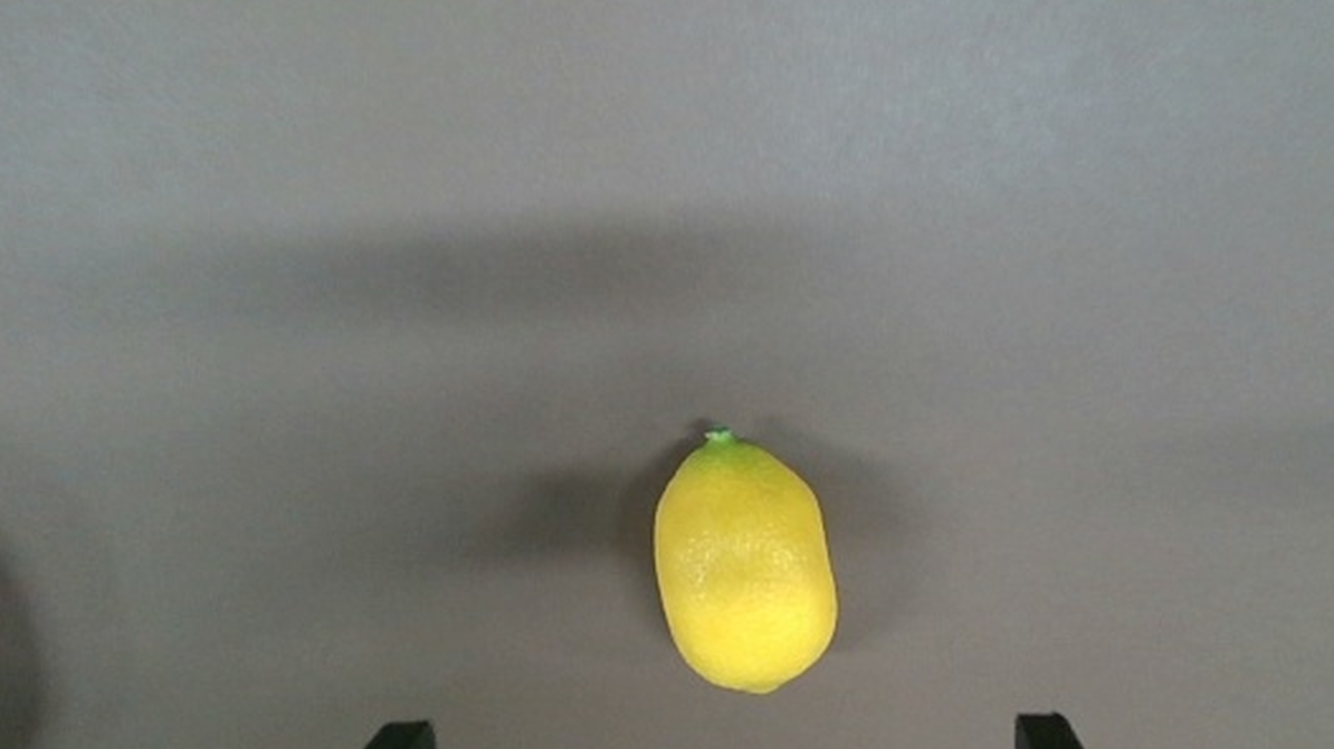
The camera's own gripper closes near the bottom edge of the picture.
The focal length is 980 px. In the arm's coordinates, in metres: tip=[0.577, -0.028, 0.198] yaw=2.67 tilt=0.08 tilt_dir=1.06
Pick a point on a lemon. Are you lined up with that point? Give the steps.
Lemon: at (740, 535)
Going straight down, the gripper lands at: (759, 427)
Error right in the image ≈ -0.006 m
Error up in the image ≈ -0.022 m
Image right, in the arm's axes = (cos(yaw), sin(yaw)) = (cos(2.67), sin(2.67)) = (-0.891, 0.454)
Image up, in the arm's axes = (-sin(yaw), cos(yaw)) = (-0.454, -0.891)
Move = error right × image right + error up × image up = -0.006 × (-0.891, 0.454) + (-0.022) × (-0.454, -0.891) = (0.015, 0.017) m
New position = tip + move = (0.577, -0.028) + (0.015, 0.017) = (0.592, -0.011) m
Distance to move = √(0.015² + 0.017²) = 0.023 m
Lined up (within 0.02 m)? 0.023 ≥ 0.02, so no
